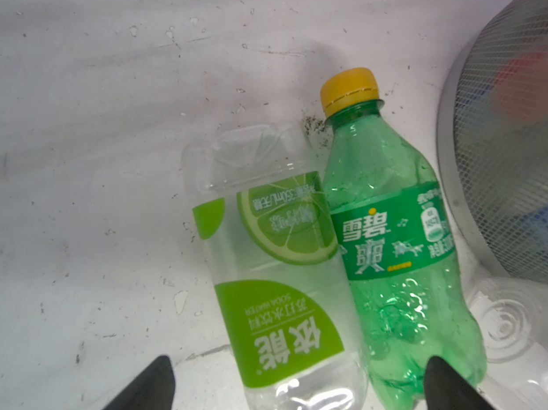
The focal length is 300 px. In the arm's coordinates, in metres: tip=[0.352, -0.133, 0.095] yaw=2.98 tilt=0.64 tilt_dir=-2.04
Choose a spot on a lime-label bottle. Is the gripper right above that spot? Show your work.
Lime-label bottle: pixel (276, 293)
Where the gripper would land: (285, 351)
Error right in the image: about -0.004 m
Error up in the image: about 0.022 m
Image right, in the arm's axes = (cos(yaw), sin(yaw)) = (cos(2.98), sin(2.98)) = (-0.987, 0.161)
Image up, in the arm's axes = (-sin(yaw), cos(yaw)) = (-0.161, -0.987)
Move = error right * image right + error up * image up = -0.004 * (-0.987, 0.161) + 0.022 * (-0.161, -0.987) = (0.000, -0.022) m
Target = tip + move = (0.352, -0.133) + (0.000, -0.022) = (0.352, -0.155) m
Distance to move = sqrt(0.000^2 + (-0.022)^2) = 0.022 m
Lined up (within 0.02 m)? 0.022 >= 0.02, so no
